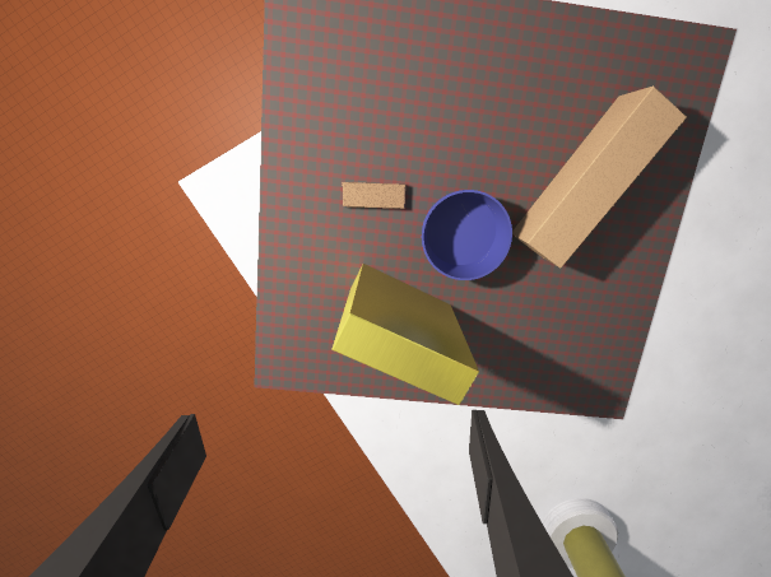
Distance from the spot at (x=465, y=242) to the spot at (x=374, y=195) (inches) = 4.1 inches
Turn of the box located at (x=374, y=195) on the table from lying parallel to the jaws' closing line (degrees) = 3 degrees
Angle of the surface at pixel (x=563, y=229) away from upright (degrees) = 90 degrees
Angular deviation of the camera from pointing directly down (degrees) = 16 degrees
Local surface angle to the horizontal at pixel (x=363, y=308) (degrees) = 90 degrees
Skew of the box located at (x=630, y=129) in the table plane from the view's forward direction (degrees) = 34 degrees
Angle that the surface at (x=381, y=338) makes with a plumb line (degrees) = 89 degrees
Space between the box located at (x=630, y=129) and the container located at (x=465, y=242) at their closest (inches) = 0.3 inches
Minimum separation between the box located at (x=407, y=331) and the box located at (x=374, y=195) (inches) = 2.2 inches
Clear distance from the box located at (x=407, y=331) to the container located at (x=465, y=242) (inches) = 1.2 inches
